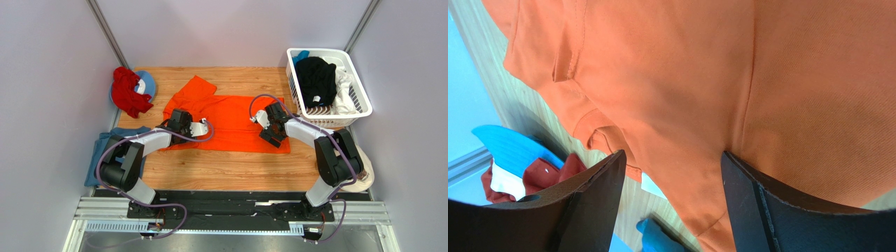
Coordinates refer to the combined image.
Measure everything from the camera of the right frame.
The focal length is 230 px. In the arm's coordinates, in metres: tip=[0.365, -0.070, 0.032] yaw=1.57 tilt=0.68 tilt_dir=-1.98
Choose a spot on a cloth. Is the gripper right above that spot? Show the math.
Cloth: pixel (685, 105)
Where the gripper would land: (686, 146)
Offset right in the picture ≈ -0.004 m
Offset up in the picture ≈ 0.030 m
Picture right, in the arm's axes = (cos(yaw), sin(yaw)) = (cos(1.57), sin(1.57)) = (0.001, 1.000)
Picture up, in the arm's axes = (-sin(yaw), cos(yaw)) = (-1.000, 0.001)
Move = offset right × picture right + offset up × picture up = -0.004 × (0.001, 1.000) + 0.030 × (-1.000, 0.001) = (-0.030, -0.004) m
Goal = tip + move = (0.365, -0.070) + (-0.030, -0.004) = (0.335, -0.074) m
Distance to move = √((-0.030)² + (-0.004)²) = 0.030 m
Lined up (within 0.02 m)? 0.030 ≥ 0.02, so no
